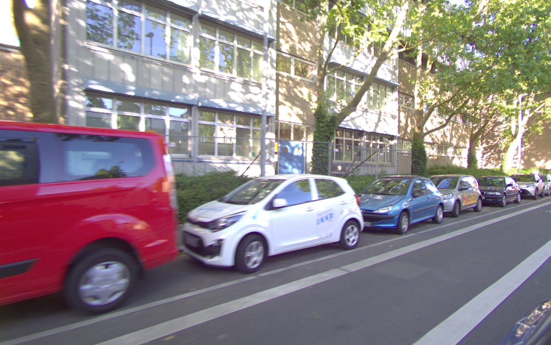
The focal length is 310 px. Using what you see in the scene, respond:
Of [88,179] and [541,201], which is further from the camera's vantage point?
[541,201]

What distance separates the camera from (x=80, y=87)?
1066 centimetres

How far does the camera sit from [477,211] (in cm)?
1196

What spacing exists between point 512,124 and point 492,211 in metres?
38.0

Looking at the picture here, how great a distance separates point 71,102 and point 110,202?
910cm

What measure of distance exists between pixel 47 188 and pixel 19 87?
65.7 feet

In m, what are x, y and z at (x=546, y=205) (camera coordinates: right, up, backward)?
(12.30, -1.43, -13.97)

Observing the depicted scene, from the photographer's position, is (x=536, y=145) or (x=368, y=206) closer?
(x=368, y=206)

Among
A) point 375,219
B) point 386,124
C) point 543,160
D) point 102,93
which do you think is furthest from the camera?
point 543,160

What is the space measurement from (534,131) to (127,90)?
3849cm

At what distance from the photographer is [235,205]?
5.01m

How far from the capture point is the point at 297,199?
5.96m

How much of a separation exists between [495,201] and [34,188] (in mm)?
16530

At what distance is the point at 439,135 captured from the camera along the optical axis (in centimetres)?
3080

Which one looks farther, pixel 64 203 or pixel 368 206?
pixel 368 206

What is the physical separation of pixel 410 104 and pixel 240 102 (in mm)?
19764

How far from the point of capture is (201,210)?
5142mm

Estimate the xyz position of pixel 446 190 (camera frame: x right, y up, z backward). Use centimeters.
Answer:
(528, -54, -952)

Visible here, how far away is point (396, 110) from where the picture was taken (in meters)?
24.3

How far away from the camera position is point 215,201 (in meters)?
5.52

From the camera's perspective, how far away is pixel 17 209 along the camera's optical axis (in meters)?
2.91

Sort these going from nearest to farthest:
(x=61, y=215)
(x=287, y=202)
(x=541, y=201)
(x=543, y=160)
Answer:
(x=61, y=215) < (x=287, y=202) < (x=541, y=201) < (x=543, y=160)

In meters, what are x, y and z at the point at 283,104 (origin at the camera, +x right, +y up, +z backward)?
(0.48, 3.71, -17.45)
